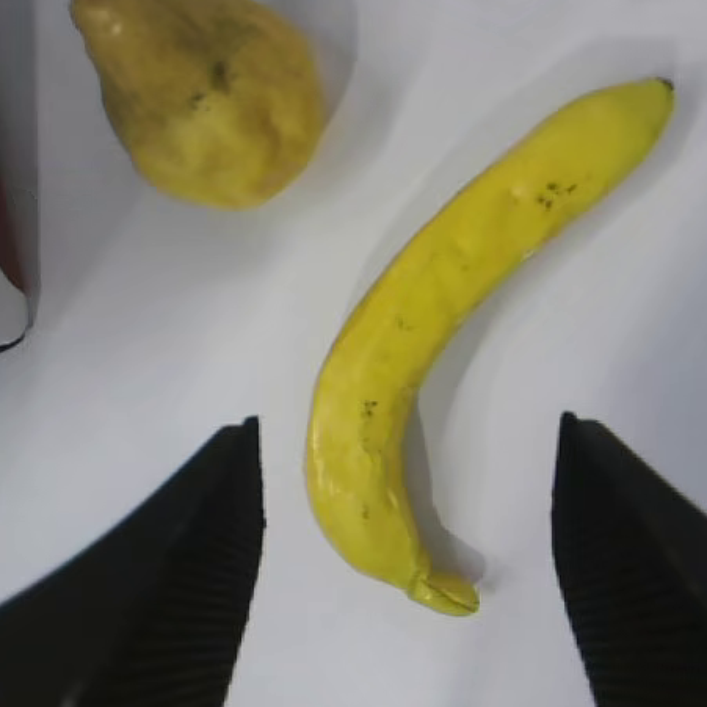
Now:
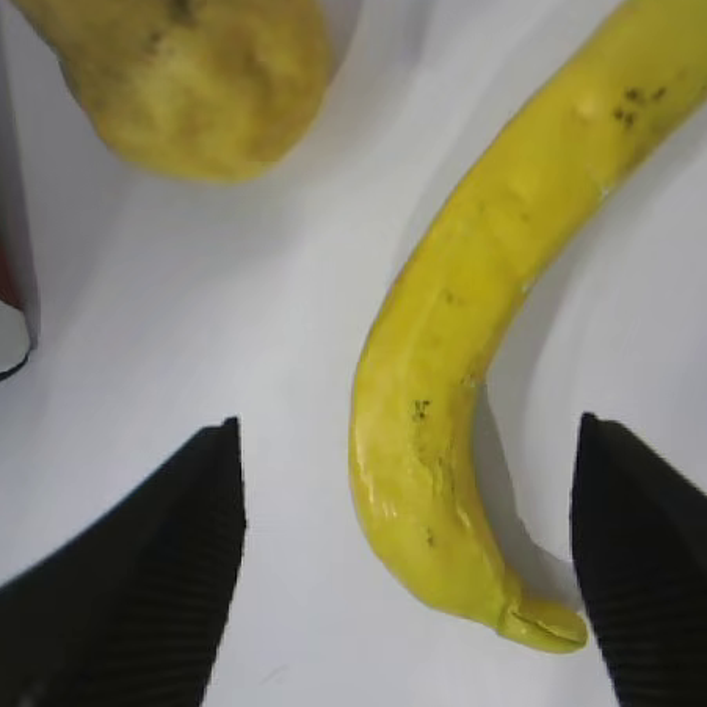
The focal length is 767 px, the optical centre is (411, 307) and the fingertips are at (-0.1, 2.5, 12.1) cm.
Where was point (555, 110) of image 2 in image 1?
[494, 189]
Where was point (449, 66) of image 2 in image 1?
[412, 139]
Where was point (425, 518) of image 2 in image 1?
[362, 496]
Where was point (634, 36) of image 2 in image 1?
[557, 144]
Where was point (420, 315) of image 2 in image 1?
[376, 334]
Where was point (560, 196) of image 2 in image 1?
[493, 255]
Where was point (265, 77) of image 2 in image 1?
[276, 136]
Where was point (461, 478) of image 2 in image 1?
[393, 467]
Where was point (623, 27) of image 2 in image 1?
[550, 135]
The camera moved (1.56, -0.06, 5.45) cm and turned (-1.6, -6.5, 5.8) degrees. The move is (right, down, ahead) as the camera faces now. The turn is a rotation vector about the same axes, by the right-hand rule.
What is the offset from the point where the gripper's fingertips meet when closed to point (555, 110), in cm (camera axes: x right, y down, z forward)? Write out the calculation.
Same point in image 1: (494, 189)
Lens distortion: small
Corrected for the turn = (494, 189) rotated by (1.6, 6.5, -5.8) degrees = (570, 152)
Shift in y = 152 - 110 = 42 px
Pixels from centre = 152 - 307 = -155 px
Depth = (focal length * move down - pixels from centre * move ahead) / shift = (767 * (-0.06) - (-155) * 5.45) / 42 = (-46.02 - (-844.75)) / 42 = 798.73 / 42 = 19.0 cm
Right of the camera = (x - centre x) * depth / focal length = (555 - 411) * 19.0 / 767 = 3.6 cm
Down from the camera = (y - centre y) * depth / focal length = (110 - 307) * 19.0 / 767 = -4.9 cm
From the fingertips = (right, down, depth) - fingertips = (3.6, -4.9, 19.0) - (-0.1, 2.5, 12.1) = (3.7, -7.4, 6.9) cm
Would closing now pinch that exact spot? no
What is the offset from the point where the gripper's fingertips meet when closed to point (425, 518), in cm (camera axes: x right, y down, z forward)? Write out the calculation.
Same point in image 1: (362, 496)
Lens distortion: small
Corrected for the turn = (362, 496) rotated by (1.6, 6.5, -5.8) degrees = (467, 473)
Shift in y = 473 - 518 = -45 px
Pixels from centre = 473 - 307 = 166 px
Depth = (focal length * move down - pixels from centre * move ahead) / shift = (767 * (-0.06) - 166 * 5.45) / (-45) = (-46.02 - 904.7) / (-45) = -950.72 / (-45) = 21.1 cm
Right of the camera = (x - centre x) * depth / focal length = (425 - 411) * 21.1 / 767 = 0.4 cm
Down from the camera = (y - centre y) * depth / focal length = (518 - 307) * 21.1 / 767 = 5.8 cm
From the fingertips = (right, down, depth) - fingertips = (0.4, 5.8, 21.1) - (-0.1, 2.5, 12.1) = (0.5, 3.3, 9.0) cm
Would closing now pinch that exact spot? no
